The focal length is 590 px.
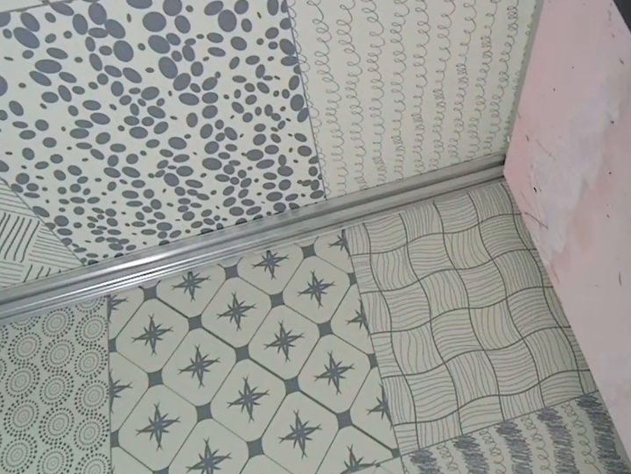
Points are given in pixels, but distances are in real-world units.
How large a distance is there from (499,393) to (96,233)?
1.814ft

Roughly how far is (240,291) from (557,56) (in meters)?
0.514

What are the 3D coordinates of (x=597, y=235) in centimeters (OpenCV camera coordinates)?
(30.1, -0.2, 58.1)

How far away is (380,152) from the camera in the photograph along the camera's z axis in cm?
80.0

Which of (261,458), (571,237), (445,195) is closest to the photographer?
(571,237)

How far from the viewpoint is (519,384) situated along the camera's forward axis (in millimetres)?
739

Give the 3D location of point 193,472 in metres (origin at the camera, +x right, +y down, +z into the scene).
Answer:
(-0.137, 0.263, 0.752)

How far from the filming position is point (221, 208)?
830 mm

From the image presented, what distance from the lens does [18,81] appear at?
0.602 meters

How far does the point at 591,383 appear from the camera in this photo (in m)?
0.725

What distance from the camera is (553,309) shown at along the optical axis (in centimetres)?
77.6

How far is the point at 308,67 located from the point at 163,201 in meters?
0.269

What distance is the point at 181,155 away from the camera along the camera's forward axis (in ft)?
2.385

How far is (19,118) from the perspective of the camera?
0.640 metres

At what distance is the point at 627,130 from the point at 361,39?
0.956 ft

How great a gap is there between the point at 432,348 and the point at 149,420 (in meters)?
0.368

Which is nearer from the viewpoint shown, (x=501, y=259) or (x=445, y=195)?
(x=501, y=259)

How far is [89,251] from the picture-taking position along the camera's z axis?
2.777ft

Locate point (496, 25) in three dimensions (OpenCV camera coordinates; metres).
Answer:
(0.211, -0.227, 0.643)

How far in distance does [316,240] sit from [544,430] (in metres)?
0.400

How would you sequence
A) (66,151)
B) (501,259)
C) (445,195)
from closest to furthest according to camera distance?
(66,151)
(501,259)
(445,195)

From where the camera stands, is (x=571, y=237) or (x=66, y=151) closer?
(x=571, y=237)
